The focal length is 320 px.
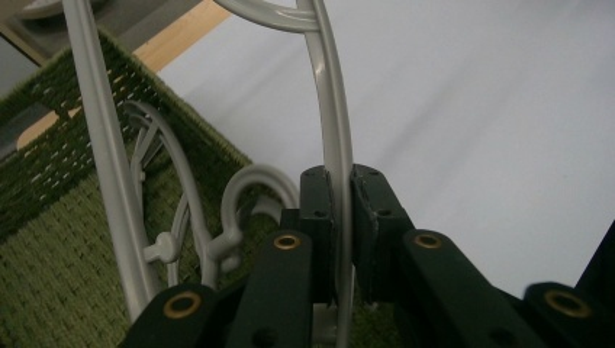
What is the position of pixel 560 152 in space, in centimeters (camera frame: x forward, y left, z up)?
(29.9, -24.2, 2.0)

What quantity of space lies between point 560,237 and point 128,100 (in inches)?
17.02

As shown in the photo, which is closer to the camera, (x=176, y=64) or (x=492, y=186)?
(x=492, y=186)

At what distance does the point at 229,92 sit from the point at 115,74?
0.12 m

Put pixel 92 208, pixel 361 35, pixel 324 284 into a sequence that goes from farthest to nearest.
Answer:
1. pixel 361 35
2. pixel 92 208
3. pixel 324 284

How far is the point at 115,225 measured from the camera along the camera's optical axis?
8.9 centimetres

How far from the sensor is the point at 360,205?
0.289ft

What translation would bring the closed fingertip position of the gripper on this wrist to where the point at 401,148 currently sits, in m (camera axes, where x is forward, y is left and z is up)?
(0.208, -0.085, 0.033)

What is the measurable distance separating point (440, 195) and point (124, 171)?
0.886 feet

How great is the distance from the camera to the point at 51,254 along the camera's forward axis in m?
0.31

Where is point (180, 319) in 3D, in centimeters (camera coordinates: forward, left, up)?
(5.4, 2.2, -2.5)

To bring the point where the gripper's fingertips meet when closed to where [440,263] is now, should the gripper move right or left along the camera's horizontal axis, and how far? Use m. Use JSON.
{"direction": "right", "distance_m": 0.018}

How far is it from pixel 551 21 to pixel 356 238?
440mm

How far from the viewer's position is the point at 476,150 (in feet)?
1.02

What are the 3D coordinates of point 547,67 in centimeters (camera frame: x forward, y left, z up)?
(34.4, -26.4, 11.7)

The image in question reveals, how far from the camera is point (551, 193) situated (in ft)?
0.93

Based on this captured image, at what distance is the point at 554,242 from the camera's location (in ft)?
0.87

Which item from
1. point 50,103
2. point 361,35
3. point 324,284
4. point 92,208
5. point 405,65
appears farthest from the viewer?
point 361,35

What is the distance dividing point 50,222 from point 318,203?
37.0 cm

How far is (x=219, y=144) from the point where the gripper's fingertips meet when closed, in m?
0.12

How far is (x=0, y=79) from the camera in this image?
1.08m

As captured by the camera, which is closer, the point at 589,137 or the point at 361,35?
the point at 589,137

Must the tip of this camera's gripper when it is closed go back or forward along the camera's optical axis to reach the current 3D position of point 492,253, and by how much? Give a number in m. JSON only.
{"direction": "forward", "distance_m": 0.153}

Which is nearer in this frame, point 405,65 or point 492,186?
point 492,186

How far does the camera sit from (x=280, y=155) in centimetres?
33.6

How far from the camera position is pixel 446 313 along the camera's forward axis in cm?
5.3

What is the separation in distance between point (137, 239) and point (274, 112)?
28.8 centimetres
